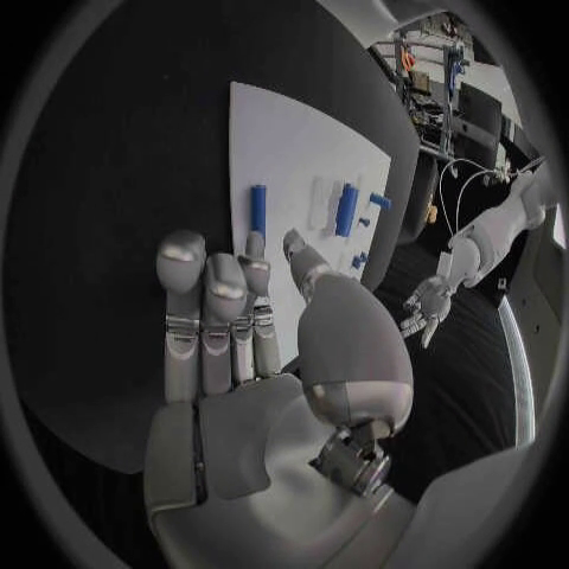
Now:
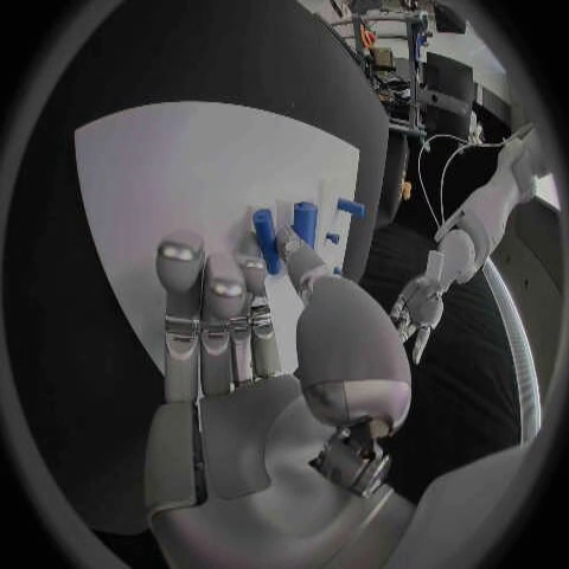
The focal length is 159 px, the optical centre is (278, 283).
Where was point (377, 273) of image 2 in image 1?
[392, 287]
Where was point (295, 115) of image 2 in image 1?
[350, 123]
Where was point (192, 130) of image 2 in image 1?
[299, 113]
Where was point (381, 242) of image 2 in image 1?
[401, 259]
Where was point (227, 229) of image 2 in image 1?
[305, 179]
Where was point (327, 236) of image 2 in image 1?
[360, 220]
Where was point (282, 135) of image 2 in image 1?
[342, 134]
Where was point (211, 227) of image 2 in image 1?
[298, 173]
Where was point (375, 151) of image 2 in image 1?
[403, 164]
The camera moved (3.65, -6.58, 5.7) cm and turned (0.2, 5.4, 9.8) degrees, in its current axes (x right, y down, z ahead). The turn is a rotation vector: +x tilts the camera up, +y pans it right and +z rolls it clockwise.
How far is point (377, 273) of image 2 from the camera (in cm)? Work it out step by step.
In image 1: (392, 287)
Lens distortion: too large to triangulate
Depth by eye: about 135.0 cm
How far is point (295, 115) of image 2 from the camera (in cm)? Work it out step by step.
In image 1: (350, 123)
Lens distortion: too large to triangulate
Depth by eye: about 11.8 cm
